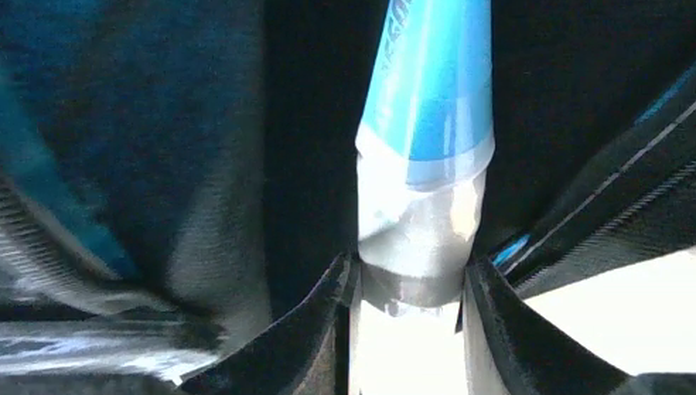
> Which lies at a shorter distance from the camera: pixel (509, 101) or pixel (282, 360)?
Pixel (282, 360)
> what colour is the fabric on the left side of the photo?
dark blue and black
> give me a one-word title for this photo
grasp
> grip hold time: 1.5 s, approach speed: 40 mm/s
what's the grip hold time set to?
1.5 s
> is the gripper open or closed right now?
it's closed around the end of a blue and whitish object.
